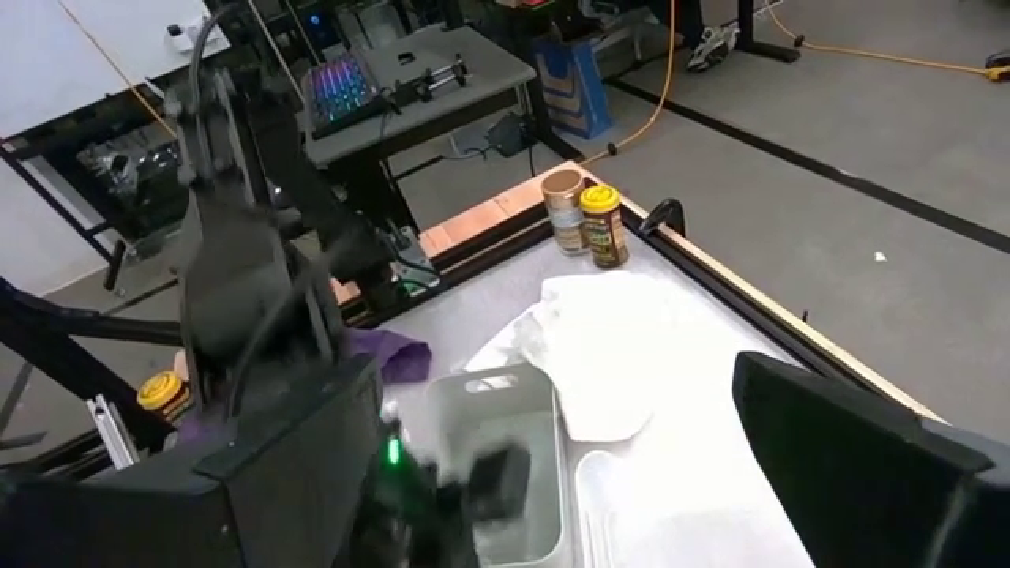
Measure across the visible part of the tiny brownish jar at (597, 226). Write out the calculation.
Physical size ~ 5.2 cm
Opposite edges: (582, 229), (621, 223)
Size in pixels = sqrt((621 - 582)**2 + (229 - 223)**2) = 39 px
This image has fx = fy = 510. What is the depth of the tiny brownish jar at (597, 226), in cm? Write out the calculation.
Distance from the camera = focal length * physical size / size in pixels = 510 * 5.2 / 39 = 68.0 cm
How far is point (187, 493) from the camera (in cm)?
5.4
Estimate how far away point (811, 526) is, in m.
0.083
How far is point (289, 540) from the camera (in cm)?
7.2
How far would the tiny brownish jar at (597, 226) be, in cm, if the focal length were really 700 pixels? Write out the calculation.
Distance from the camera = focal length * physical size / size in pixels = 700 * 5.2 / 39 = 93.3 cm
